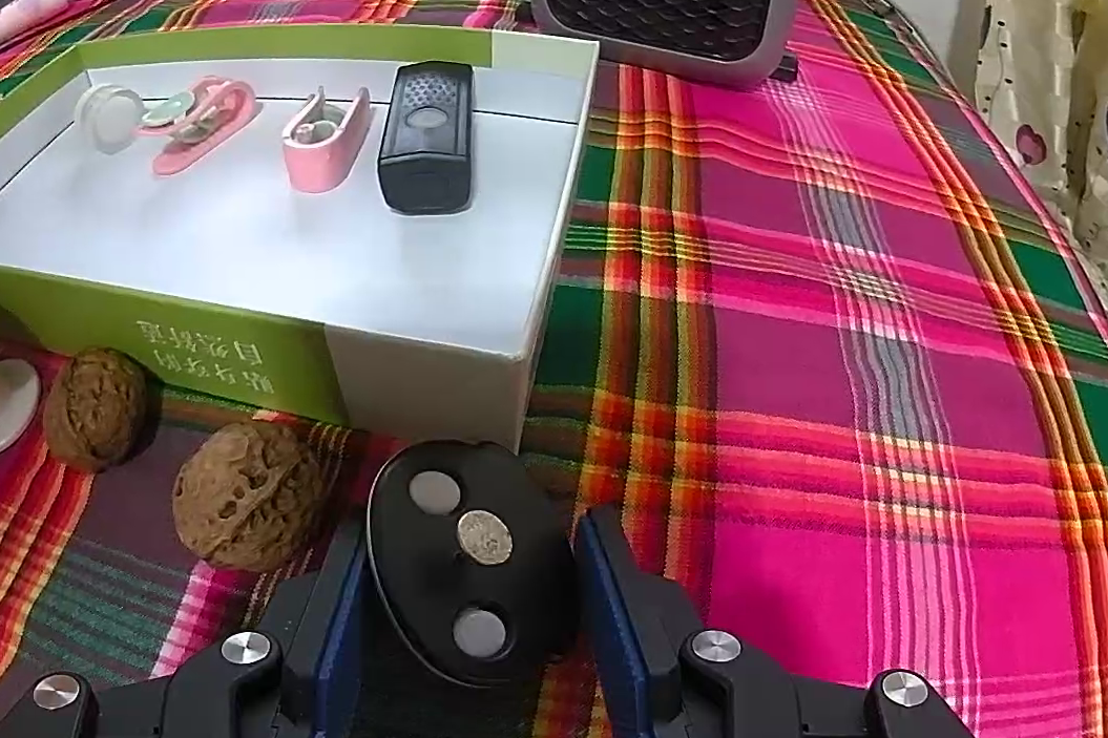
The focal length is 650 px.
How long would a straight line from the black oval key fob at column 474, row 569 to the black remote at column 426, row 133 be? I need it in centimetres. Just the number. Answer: 13.1
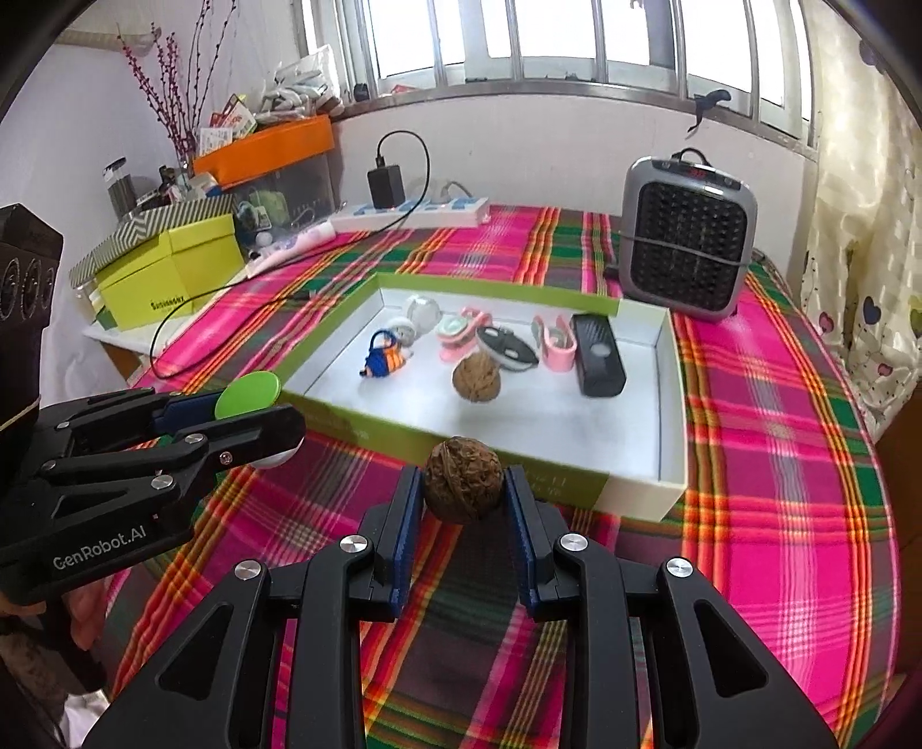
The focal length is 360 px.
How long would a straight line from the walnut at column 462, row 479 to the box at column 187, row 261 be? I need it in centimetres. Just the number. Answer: 49.9
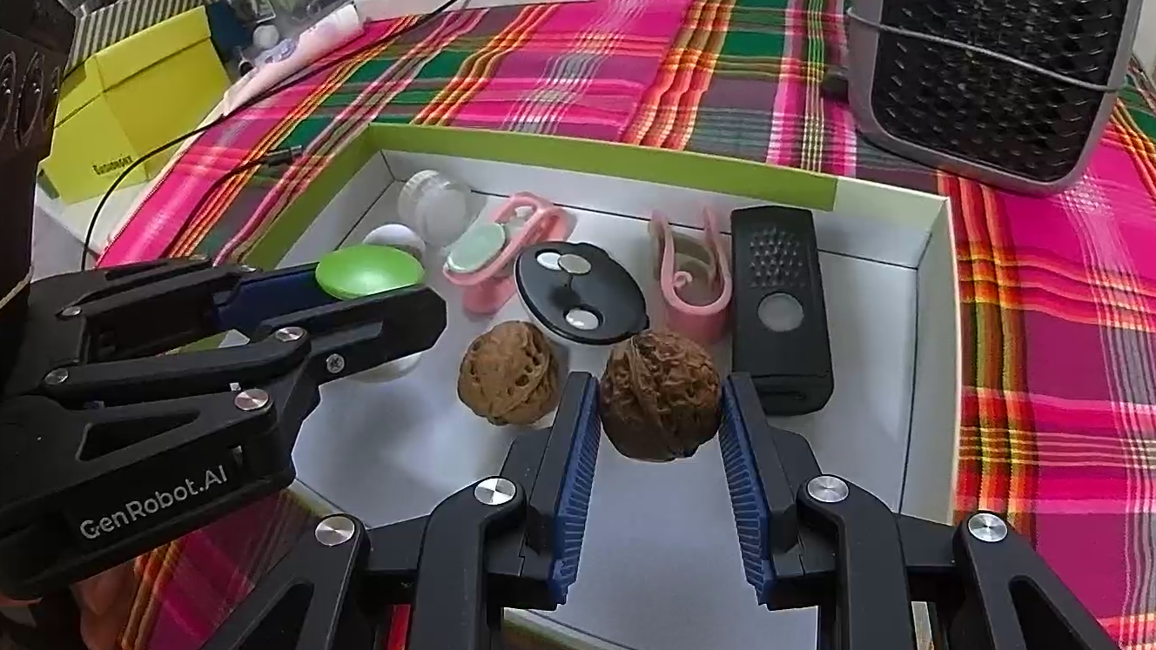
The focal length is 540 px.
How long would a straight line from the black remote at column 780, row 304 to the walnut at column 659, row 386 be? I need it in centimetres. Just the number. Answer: 5.3
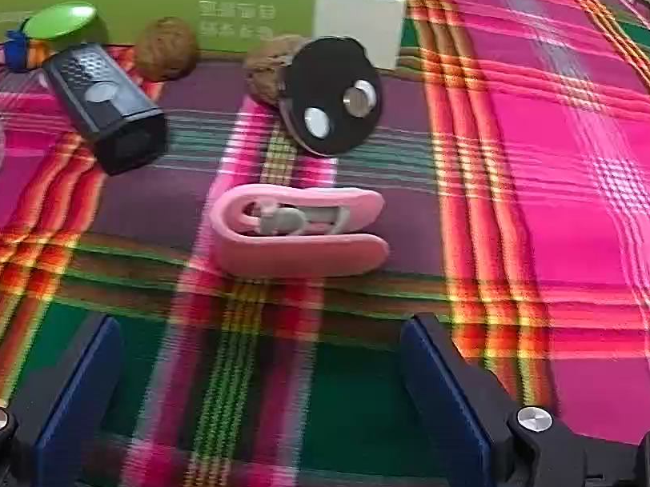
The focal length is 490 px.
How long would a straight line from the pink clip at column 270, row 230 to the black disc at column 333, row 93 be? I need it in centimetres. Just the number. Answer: 6.1
